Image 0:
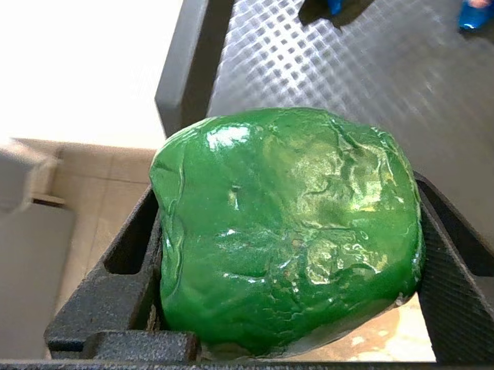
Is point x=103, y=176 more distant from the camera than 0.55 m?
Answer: yes
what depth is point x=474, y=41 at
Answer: ~0.245 m
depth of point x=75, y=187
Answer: ~1.252 m
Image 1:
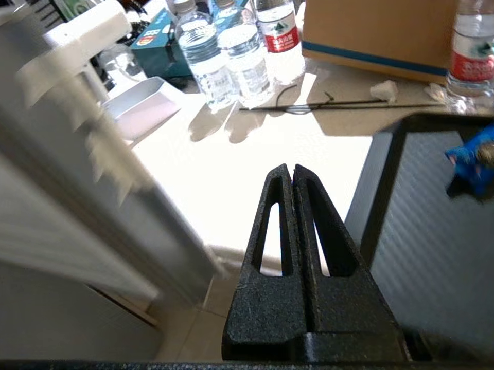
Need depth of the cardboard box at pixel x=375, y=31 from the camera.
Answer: ~0.464 m
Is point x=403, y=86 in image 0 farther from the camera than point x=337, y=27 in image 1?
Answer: no
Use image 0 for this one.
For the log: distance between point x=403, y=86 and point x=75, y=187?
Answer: ~1.256 m
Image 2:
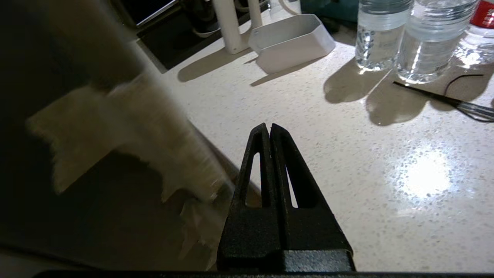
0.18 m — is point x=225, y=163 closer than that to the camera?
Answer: no
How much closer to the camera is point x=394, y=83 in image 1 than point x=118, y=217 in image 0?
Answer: 0.718 m
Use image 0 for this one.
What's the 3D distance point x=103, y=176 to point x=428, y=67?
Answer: ~1.187 m
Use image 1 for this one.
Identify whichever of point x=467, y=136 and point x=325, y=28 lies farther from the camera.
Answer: point x=325, y=28
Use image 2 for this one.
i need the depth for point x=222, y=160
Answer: ~0.390 m
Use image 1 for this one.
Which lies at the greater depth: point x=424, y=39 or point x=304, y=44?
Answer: point x=304, y=44
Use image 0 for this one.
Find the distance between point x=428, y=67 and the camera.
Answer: ~0.248 m
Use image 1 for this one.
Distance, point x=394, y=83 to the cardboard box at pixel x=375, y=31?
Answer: ~0.079 m
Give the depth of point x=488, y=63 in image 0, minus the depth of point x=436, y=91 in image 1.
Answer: -0.217 m
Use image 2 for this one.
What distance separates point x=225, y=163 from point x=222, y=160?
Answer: ~0.009 m
